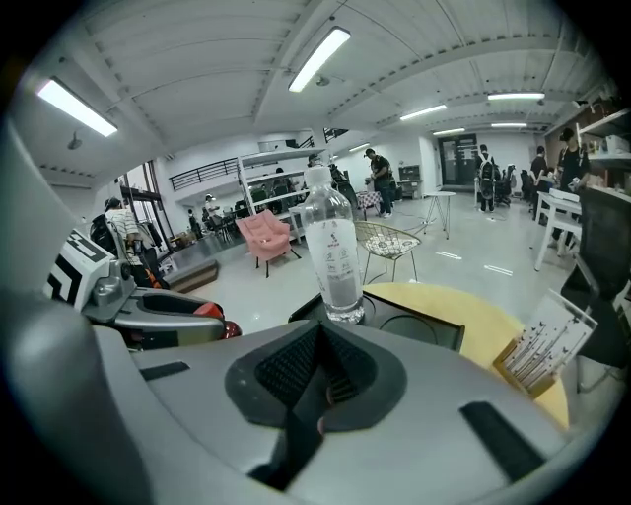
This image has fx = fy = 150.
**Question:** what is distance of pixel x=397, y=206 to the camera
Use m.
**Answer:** 4.19

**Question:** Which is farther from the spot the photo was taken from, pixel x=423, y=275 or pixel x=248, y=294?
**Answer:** pixel x=248, y=294

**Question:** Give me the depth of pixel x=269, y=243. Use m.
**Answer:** 2.15

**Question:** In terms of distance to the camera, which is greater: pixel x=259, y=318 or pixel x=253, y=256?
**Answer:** pixel x=253, y=256

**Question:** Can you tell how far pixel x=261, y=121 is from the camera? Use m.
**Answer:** 2.68

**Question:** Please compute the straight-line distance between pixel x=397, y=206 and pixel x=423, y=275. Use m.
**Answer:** 3.46

